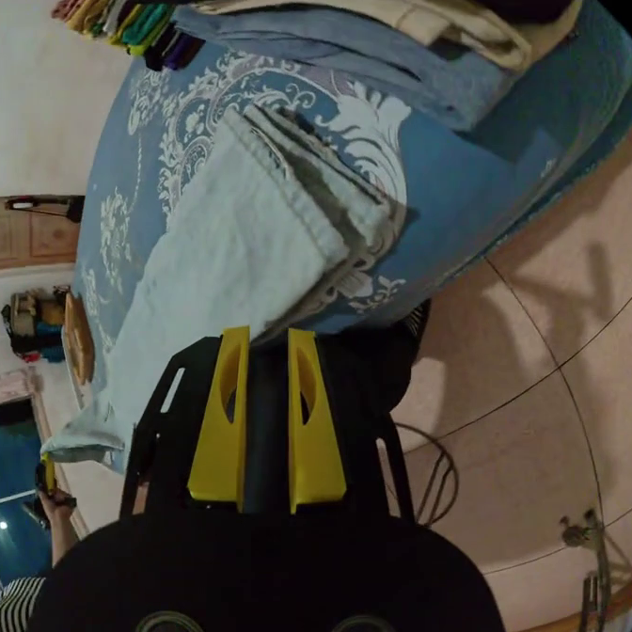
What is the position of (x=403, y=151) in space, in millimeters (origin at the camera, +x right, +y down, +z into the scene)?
(82, -144, 206)

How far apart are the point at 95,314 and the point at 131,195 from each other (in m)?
0.595

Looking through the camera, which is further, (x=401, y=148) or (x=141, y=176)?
(x=141, y=176)

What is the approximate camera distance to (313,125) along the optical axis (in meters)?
0.246

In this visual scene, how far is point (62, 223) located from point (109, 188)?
105.01 inches

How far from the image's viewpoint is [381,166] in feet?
0.720

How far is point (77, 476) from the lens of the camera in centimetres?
200.7

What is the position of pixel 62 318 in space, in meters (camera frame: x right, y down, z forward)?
(-3.397, -0.049, 2.474)

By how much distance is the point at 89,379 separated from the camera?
98.0cm

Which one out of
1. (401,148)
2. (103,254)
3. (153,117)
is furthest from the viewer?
(103,254)

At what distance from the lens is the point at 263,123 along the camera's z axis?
25.7 cm

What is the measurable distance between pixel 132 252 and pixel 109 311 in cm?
30.1

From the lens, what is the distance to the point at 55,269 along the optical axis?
7.453ft

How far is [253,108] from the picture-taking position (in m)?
0.268

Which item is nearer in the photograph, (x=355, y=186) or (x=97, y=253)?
(x=355, y=186)

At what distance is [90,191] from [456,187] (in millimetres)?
1290

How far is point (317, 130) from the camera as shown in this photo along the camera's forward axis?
0.802ft

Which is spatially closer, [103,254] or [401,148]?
[401,148]

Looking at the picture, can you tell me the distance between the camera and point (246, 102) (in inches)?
11.45

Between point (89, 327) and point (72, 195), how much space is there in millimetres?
2288

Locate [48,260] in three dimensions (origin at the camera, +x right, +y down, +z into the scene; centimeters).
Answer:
(-327.8, -80.0, 213.3)

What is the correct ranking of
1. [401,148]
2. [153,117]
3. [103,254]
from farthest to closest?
[103,254] > [153,117] > [401,148]

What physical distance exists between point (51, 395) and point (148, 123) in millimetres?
4067
